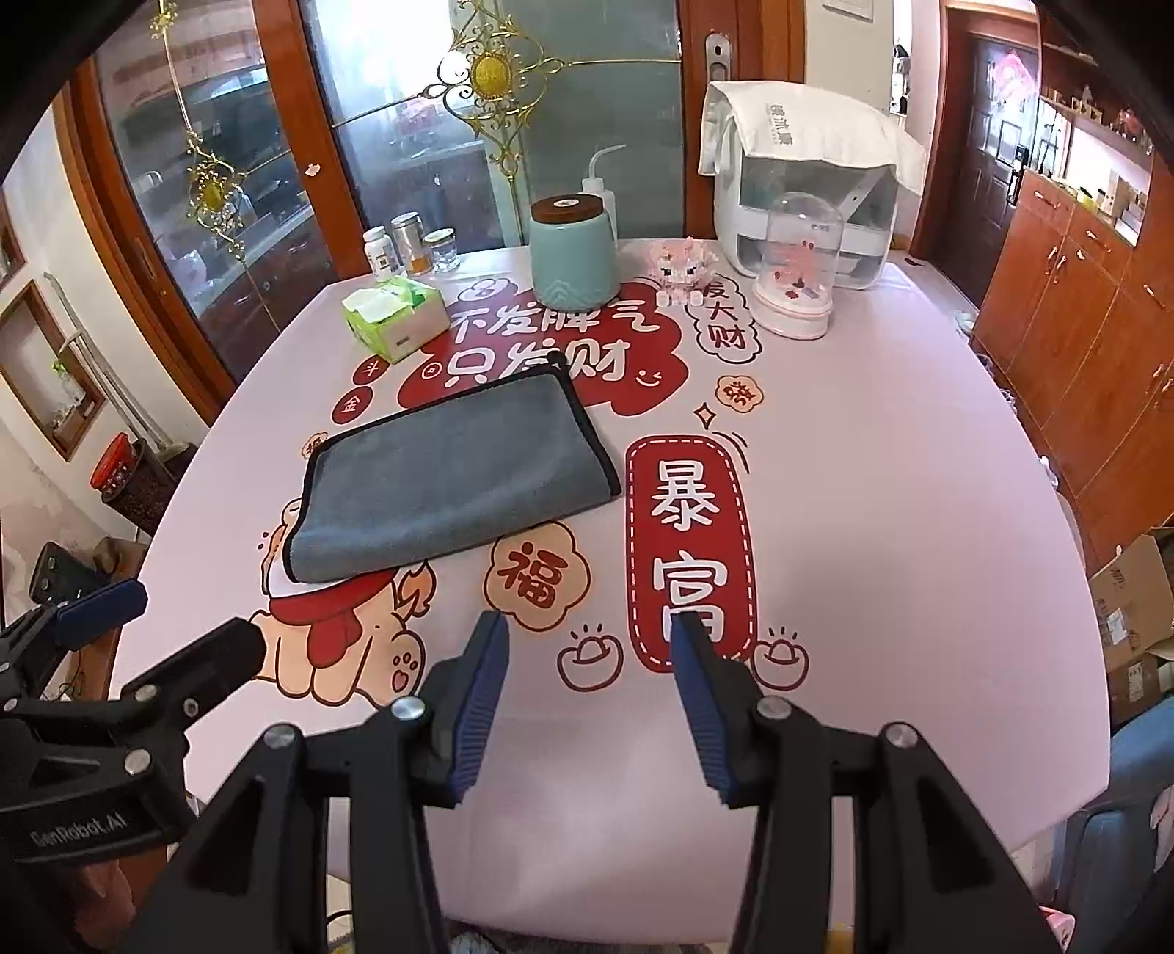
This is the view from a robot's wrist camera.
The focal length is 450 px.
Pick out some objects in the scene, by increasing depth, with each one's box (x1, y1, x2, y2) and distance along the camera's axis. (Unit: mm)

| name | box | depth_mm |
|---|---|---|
| gray cloth | [283, 365, 620, 583] | 391 |
| pink figurine | [764, 240, 819, 299] | 446 |
| clear plastic dome container | [751, 192, 844, 339] | 448 |
| clear plastic storage box | [715, 124, 899, 288] | 450 |
| teal canister | [530, 194, 620, 312] | 476 |
| green tissue pack | [342, 276, 449, 363] | 482 |
| pink figurine | [649, 238, 718, 307] | 491 |
| silver metal can | [390, 211, 433, 276] | 609 |
| small glass jar | [423, 227, 460, 272] | 635 |

